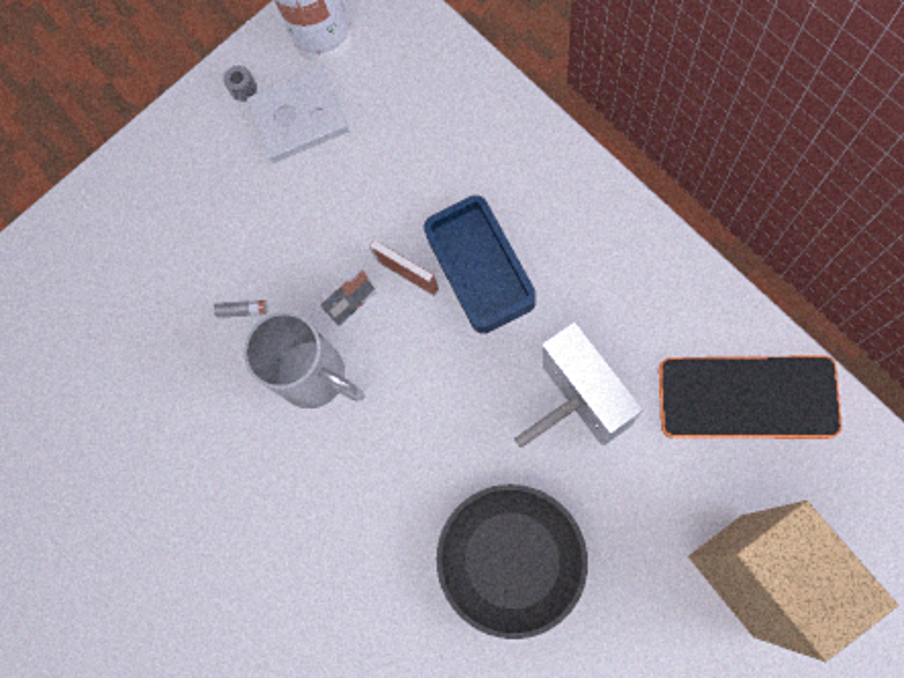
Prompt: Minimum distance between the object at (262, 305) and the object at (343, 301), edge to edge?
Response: 5.4 centimetres

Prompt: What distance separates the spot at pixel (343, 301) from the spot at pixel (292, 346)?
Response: 7.1 centimetres

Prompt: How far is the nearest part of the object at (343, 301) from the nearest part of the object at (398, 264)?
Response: 2.0 centimetres

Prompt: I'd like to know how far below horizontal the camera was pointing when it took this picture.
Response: 74 degrees

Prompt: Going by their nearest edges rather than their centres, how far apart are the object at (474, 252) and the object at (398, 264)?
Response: 1.1 centimetres

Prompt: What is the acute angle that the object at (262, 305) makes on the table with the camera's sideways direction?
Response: 2 degrees

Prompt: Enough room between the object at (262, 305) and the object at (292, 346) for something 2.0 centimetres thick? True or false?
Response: true

